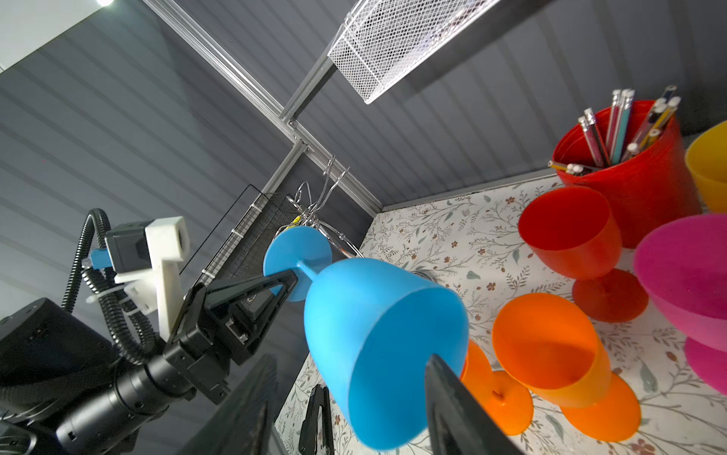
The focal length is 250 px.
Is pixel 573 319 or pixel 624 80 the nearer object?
pixel 573 319

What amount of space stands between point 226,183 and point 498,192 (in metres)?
0.73

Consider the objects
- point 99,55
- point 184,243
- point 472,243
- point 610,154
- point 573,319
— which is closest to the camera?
point 184,243

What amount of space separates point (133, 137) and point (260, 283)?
66.7 centimetres

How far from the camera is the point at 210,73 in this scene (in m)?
0.75

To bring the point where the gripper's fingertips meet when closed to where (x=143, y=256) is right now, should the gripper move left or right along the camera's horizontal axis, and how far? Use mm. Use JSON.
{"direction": "left", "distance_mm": 159}

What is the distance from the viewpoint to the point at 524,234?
1.011ft

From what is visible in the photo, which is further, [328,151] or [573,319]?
[328,151]

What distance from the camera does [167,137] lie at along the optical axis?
2.240 feet

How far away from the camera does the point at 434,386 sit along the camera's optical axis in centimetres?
8.4

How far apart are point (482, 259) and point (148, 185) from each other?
0.81 meters

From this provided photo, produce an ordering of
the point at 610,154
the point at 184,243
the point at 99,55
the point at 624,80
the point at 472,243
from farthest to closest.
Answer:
the point at 99,55 > the point at 472,243 > the point at 624,80 > the point at 610,154 > the point at 184,243

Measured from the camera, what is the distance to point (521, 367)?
260mm

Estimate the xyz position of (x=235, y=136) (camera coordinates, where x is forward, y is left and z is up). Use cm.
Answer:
(77.6, 35.0, 24.2)

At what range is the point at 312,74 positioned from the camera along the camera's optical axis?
0.62 m

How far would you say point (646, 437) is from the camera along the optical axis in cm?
26.1

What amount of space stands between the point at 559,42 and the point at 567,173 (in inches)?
8.26

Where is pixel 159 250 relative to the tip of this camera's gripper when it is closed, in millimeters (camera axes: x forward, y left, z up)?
(103, 146, 30)

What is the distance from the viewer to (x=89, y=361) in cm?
19.9

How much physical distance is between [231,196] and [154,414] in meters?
0.61

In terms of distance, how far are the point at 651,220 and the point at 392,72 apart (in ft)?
1.27

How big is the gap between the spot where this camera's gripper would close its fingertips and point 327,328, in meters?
0.03

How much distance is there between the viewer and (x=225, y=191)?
748mm

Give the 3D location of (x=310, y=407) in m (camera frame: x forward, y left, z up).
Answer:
(0.582, 0.090, -0.396)

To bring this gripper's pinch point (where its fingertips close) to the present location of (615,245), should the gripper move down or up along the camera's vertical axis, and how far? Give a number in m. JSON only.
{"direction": "up", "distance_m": 0.028}

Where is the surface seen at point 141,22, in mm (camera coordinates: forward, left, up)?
(675, 554, 497)
